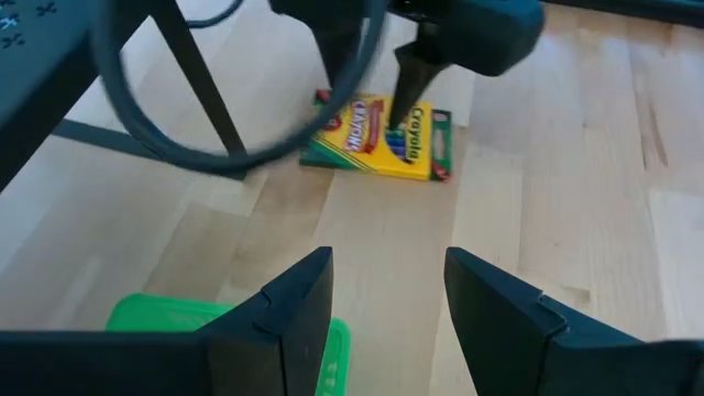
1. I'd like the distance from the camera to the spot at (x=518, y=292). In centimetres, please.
Close to 7.5 centimetres.
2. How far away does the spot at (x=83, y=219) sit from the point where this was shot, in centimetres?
I'd estimate 24.8 centimetres.
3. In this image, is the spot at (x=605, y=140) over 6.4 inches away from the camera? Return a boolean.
True
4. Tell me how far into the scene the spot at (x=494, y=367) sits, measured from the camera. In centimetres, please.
Maybe 7.6 centimetres.
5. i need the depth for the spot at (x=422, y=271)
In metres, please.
The depth is 0.238 metres.
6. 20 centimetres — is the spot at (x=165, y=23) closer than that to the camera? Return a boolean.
True
